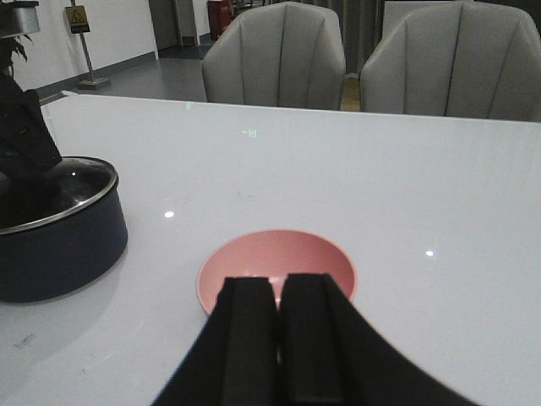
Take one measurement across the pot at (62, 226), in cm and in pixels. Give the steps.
True size ≈ 15.5 cm
Edges: (63, 157), (63, 293)
Size in the image = 293 - 157 = 136 px
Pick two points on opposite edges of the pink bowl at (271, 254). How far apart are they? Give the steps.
True size ≈ 13.3 cm
Edges: (198, 275), (351, 260)
Size in the image = sqrt((351 - 198)^2 + (275 - 260)^2) = 154 px
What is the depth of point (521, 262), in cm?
43.8
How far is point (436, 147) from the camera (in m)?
0.705
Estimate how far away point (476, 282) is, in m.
0.415
